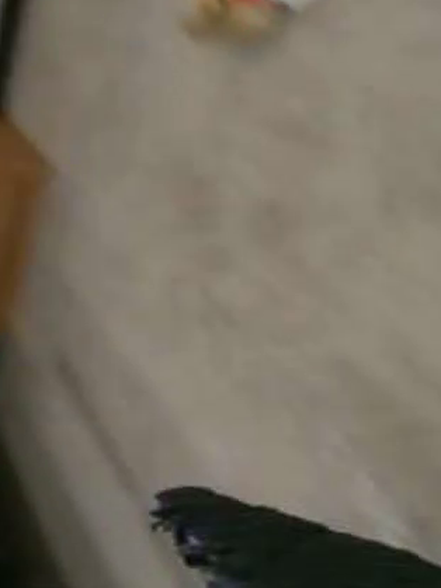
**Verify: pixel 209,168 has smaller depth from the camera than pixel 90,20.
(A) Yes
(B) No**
A

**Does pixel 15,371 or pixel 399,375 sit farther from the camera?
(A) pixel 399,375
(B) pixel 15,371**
B

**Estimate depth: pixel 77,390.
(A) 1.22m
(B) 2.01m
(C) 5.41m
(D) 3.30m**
A

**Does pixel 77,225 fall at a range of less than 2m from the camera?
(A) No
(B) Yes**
B

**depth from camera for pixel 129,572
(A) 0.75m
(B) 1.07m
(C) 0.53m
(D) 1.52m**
B

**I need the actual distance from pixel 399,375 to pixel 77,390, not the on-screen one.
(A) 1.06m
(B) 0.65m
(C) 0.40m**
B

